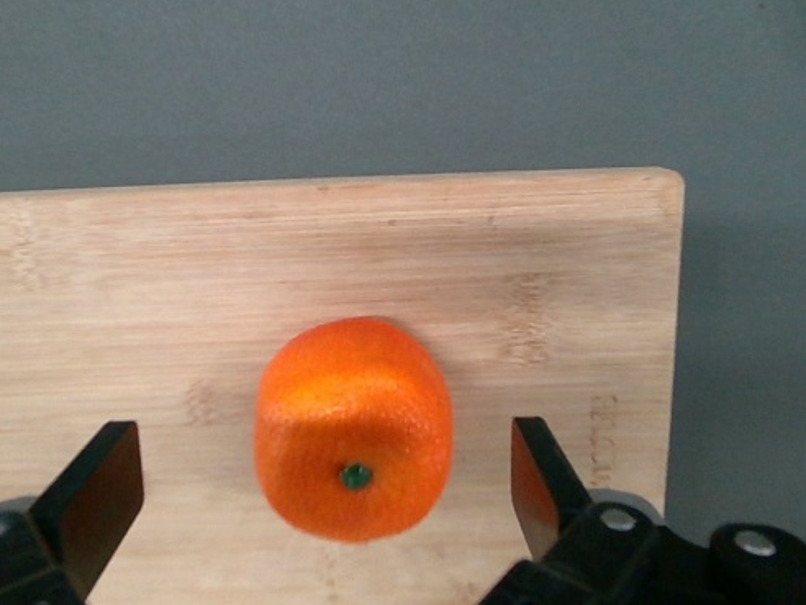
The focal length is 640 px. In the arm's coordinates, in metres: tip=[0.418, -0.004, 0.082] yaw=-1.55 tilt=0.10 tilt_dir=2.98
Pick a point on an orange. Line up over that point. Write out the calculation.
Orange: pixel (354, 430)
Going straight down, the gripper lands at: (335, 416)
Offset right in the picture ≈ 0.006 m
Offset up in the picture ≈ -0.004 m
Picture right, in the arm's axes = (cos(yaw), sin(yaw)) = (cos(-1.55), sin(-1.55)) = (0.021, -1.000)
Picture up, in the arm's axes = (-sin(yaw), cos(yaw)) = (1.000, 0.021)
Move = offset right × picture right + offset up × picture up = 0.006 × (0.021, -1.000) + (-0.004) × (1.000, 0.021) = (-0.004, -0.006) m
New position = tip + move = (0.418, -0.004) + (-0.004, -0.006) = (0.414, -0.010) m
Distance to move = √((-0.004)² + (-0.006)²) = 0.007 m
Already lined up (within 0.02 m)? 0.007 < 0.02, so yes
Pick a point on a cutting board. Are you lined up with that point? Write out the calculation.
Cutting board: pixel (12, 320)
Going straight down, the gripper lands at: (335, 416)
Offset right in the picture ≈ -0.125 m
Offset up in the picture ≈ 0.014 m
Picture right, in the arm's axes = (cos(yaw), sin(yaw)) = (cos(-1.55), sin(-1.55)) = (0.021, -1.000)
Picture up, in the arm's axes = (-sin(yaw), cos(yaw)) = (1.000, 0.021)
Move = offset right × picture right + offset up × picture up = -0.125 × (0.021, -1.000) + 0.014 × (1.000, 0.021) = (0.011, 0.125) m
New position = tip + move = (0.418, -0.004) + (0.011, 0.125) = (0.429, 0.121) m
Distance to move = √(0.011² + 0.125²) = 0.125 m
Lined up (within 0.02 m)? 0.125 ≥ 0.02, so no
